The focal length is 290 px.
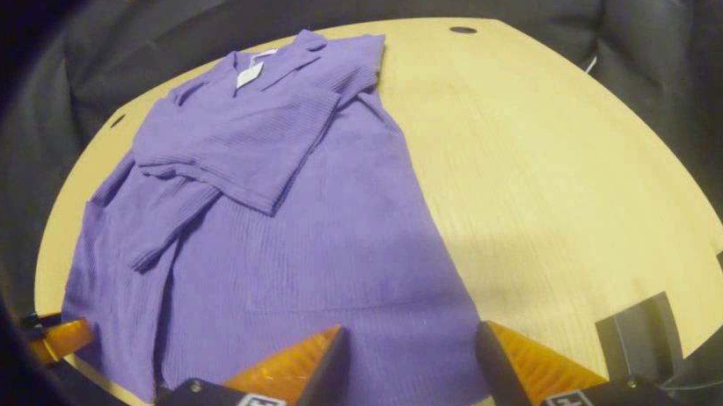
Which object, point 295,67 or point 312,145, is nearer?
point 312,145

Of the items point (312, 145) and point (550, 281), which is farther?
point (312, 145)

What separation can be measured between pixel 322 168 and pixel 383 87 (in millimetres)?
151

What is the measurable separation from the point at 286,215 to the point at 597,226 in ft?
0.72

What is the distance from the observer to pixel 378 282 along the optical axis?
0.15 m

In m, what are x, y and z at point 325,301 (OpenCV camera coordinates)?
(-0.022, 0.061, 0.148)

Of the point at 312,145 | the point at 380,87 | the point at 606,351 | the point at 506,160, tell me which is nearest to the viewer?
the point at 606,351

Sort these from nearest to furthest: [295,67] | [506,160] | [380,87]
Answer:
1. [506,160]
2. [380,87]
3. [295,67]

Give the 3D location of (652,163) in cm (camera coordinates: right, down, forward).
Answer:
(28.8, -5.6, 16.9)

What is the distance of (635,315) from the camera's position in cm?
9.2

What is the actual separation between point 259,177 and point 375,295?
5.07 inches

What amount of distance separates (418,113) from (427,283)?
179 mm

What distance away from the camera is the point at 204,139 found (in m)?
0.22

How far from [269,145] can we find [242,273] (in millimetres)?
116

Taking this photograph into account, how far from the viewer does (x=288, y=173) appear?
20.6cm

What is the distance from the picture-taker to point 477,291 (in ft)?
0.46

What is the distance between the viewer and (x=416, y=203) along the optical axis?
0.583 feet

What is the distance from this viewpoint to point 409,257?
15.6cm

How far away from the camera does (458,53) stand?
0.34 metres

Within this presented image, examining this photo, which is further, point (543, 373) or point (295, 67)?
point (295, 67)

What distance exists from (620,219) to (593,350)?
116 millimetres

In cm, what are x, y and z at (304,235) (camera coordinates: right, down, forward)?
(-3.7, 2.3, 17.7)

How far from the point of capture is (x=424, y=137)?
0.23m
